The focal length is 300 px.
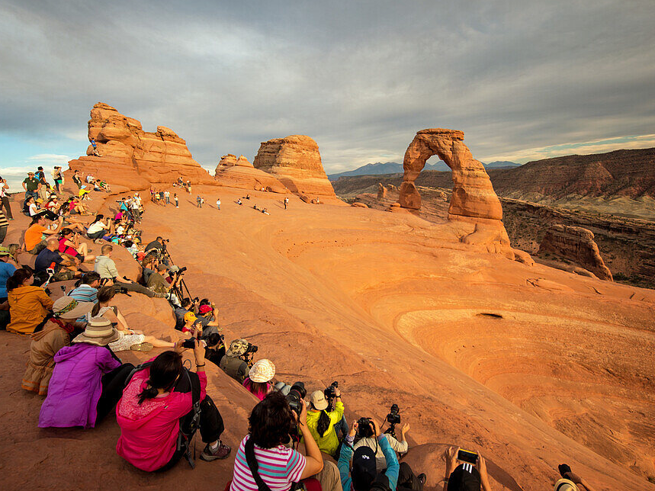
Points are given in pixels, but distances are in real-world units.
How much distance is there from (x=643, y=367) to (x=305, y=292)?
14741 millimetres

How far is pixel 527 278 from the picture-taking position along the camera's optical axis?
16.3 metres

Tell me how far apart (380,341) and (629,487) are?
5.45 meters

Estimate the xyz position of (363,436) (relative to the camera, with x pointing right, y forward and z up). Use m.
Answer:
(0.44, 3.58, -2.26)

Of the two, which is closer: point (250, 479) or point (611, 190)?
point (250, 479)

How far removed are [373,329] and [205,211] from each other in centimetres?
1725

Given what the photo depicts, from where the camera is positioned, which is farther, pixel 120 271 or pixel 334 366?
pixel 120 271

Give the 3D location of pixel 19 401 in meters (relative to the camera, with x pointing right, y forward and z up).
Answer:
(-3.33, 3.49, -1.70)

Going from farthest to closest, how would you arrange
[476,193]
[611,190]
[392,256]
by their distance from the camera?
[611,190]
[476,193]
[392,256]

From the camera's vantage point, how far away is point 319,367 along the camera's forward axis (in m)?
6.08

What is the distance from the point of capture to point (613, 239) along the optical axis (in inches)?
1298

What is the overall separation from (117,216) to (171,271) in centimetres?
711

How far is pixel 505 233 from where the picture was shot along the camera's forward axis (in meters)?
23.8

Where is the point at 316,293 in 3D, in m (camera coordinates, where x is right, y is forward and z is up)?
(-0.41, 12.50, -2.00)

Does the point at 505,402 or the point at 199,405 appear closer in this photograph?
the point at 199,405

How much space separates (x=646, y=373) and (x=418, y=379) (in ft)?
42.2

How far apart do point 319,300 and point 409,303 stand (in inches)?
239

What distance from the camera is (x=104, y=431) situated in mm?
3276

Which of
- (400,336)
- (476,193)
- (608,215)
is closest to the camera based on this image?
(400,336)

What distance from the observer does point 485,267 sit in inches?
688

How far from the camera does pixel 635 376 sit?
12148mm

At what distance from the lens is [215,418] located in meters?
3.18

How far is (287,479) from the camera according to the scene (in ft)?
7.36
